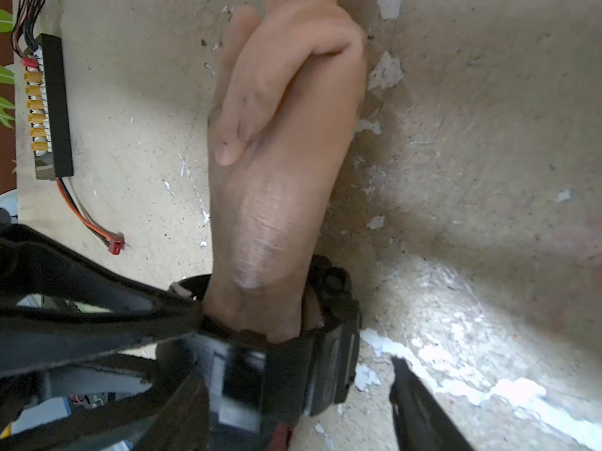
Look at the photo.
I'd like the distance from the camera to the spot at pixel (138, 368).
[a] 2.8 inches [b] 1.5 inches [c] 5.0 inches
[c]
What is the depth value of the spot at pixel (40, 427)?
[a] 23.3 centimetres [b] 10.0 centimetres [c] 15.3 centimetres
[b]
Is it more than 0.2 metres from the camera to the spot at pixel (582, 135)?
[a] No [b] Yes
[a]
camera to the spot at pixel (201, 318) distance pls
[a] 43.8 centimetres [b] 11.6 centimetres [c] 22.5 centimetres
[b]
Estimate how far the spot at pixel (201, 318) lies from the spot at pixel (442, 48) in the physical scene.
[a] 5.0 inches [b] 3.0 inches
[a]
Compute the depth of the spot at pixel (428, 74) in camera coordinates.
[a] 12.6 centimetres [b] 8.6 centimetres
[a]
